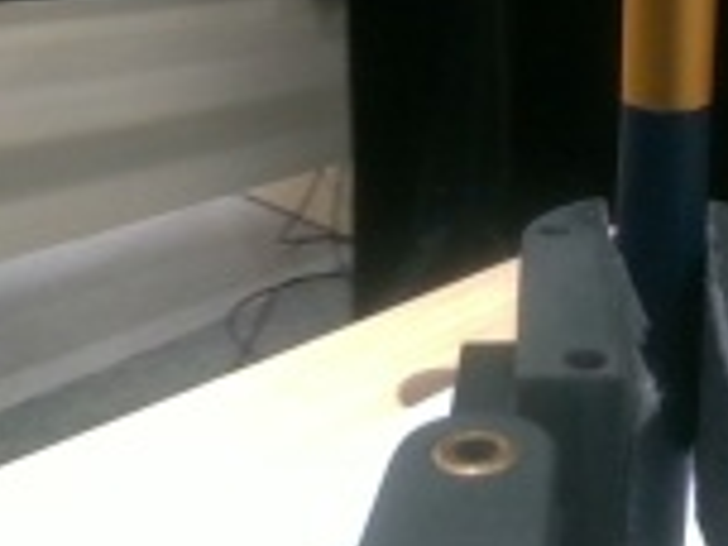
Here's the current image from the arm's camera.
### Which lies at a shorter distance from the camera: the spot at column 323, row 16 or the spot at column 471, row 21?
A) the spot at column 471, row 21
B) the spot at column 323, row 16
A

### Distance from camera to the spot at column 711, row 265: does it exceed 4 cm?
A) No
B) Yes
B

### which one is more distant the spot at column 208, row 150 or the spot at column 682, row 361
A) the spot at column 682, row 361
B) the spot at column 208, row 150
B

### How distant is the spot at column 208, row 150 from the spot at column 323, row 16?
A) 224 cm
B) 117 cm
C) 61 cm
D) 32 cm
D

